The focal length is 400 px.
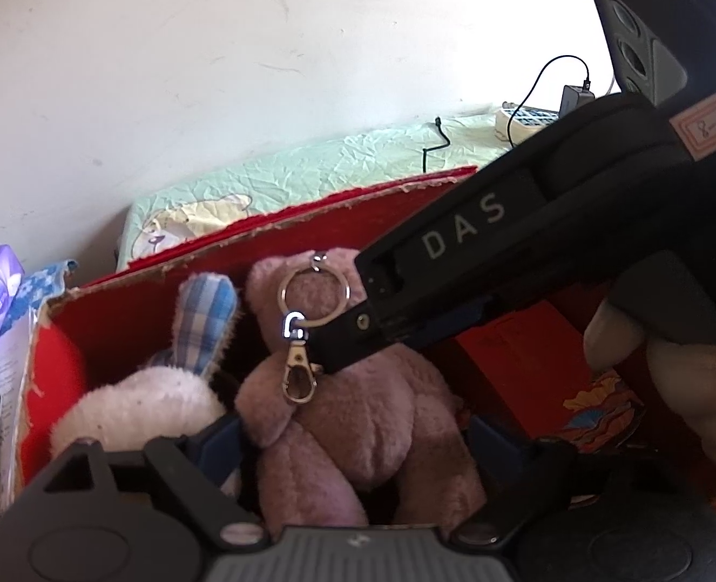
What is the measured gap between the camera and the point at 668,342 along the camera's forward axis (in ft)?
0.304

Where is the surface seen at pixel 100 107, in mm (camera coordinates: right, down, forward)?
(-338, -249, 411)

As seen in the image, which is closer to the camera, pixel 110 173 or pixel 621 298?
pixel 621 298

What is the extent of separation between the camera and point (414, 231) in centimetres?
9.1

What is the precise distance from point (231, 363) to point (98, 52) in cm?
47.4

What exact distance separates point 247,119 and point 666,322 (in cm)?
55.3

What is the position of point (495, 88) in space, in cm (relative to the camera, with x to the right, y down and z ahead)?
(24.7, -37.2, 63.8)

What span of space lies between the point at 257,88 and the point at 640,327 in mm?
540

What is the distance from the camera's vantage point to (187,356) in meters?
0.158

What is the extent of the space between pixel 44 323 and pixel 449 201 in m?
0.177

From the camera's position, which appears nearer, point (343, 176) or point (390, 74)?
point (343, 176)

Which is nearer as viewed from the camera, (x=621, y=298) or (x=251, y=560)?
(x=251, y=560)

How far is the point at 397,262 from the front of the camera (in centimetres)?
9.6

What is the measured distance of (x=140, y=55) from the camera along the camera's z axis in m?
0.396

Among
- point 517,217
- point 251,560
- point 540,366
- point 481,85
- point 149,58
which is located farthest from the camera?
point 481,85

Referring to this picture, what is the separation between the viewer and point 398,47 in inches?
20.89

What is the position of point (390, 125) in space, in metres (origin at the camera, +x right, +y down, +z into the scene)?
(0.052, -0.268, 0.614)

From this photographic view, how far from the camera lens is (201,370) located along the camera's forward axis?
156mm

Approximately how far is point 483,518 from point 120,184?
59.4 cm

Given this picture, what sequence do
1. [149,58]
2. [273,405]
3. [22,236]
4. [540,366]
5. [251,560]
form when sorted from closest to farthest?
[251,560] → [273,405] → [540,366] → [149,58] → [22,236]

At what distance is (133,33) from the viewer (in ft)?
1.222

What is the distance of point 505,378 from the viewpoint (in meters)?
0.203
